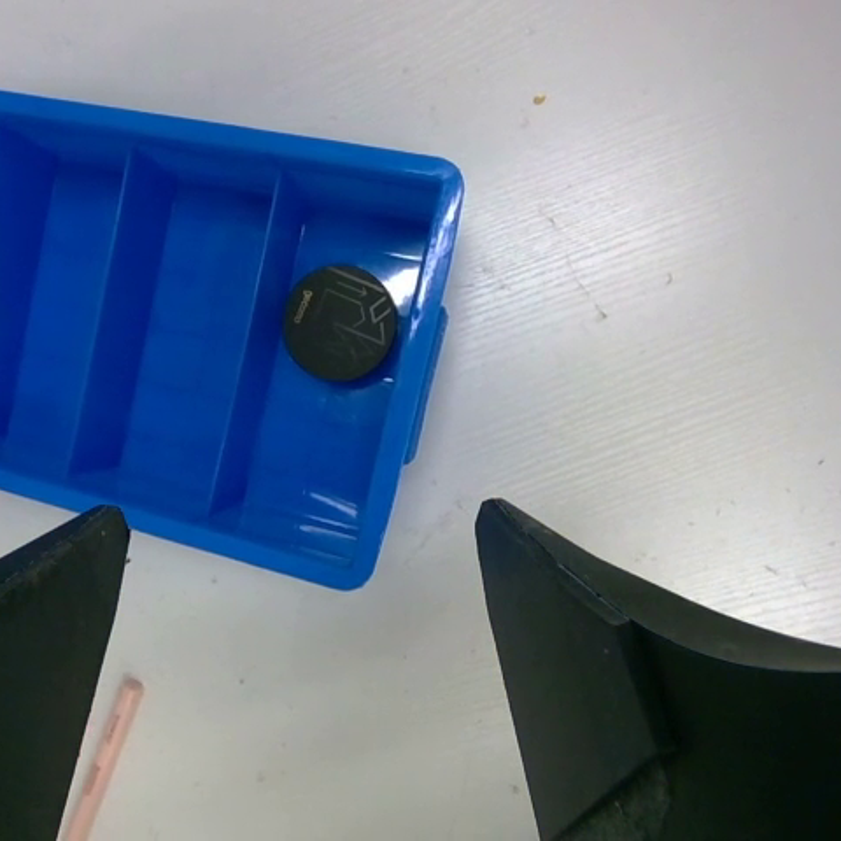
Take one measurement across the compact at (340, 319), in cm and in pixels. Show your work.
Physical span ≈ 6.2 cm
Edges: (340, 265), (340, 382)
Span in the image = 382 − 265 = 117 px
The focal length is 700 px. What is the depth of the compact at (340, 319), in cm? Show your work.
Distance = focal length × physical span / span in the image = 700 × 6.2 / 117 = 37.1 cm
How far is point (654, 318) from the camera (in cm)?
36.5
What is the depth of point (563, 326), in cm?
37.5
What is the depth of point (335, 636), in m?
0.406
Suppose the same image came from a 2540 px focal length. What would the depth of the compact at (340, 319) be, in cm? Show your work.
Distance = focal length × physical span / span in the image = 2540 × 6.2 / 117 = 134.6 cm
